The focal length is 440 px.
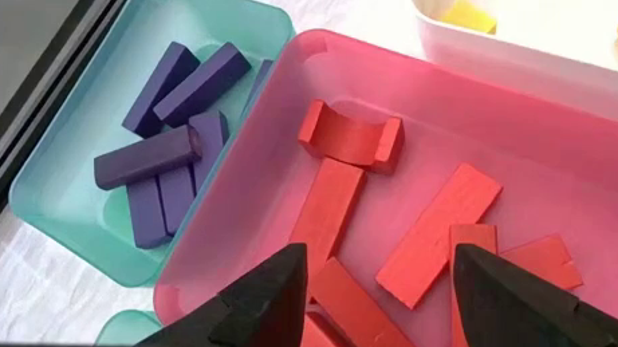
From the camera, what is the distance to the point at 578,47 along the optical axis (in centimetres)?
28.0

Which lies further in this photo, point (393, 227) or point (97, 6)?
point (97, 6)

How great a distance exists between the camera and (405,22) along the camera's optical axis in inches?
12.71

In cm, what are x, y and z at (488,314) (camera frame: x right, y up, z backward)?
(3.6, -2.8, -8.3)

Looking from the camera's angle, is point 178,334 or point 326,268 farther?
point 326,268

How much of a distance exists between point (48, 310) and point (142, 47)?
0.687 ft

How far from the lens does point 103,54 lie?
11.90 inches

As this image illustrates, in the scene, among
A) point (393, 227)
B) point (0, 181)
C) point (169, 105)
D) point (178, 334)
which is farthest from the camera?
point (0, 181)

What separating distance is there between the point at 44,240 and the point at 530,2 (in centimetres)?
40.8

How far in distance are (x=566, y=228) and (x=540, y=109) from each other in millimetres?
80

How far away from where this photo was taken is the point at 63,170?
1.016ft

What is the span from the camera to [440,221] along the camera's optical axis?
0.821ft

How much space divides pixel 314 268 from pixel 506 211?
4.82 inches

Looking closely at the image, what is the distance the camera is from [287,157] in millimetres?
296

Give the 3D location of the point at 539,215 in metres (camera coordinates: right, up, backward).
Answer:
(0.139, -0.025, -0.254)

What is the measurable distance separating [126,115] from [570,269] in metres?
0.307

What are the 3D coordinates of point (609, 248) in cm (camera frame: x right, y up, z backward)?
(17.3, -4.3, -23.9)

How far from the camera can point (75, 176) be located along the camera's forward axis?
0.318 metres

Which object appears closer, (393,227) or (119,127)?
(393,227)

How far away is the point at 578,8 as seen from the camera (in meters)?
0.287

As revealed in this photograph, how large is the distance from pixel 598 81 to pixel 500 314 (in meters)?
0.173

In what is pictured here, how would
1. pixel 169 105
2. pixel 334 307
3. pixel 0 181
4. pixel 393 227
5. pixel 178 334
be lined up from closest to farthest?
1. pixel 178 334
2. pixel 334 307
3. pixel 393 227
4. pixel 169 105
5. pixel 0 181

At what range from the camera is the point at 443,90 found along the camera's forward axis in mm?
246
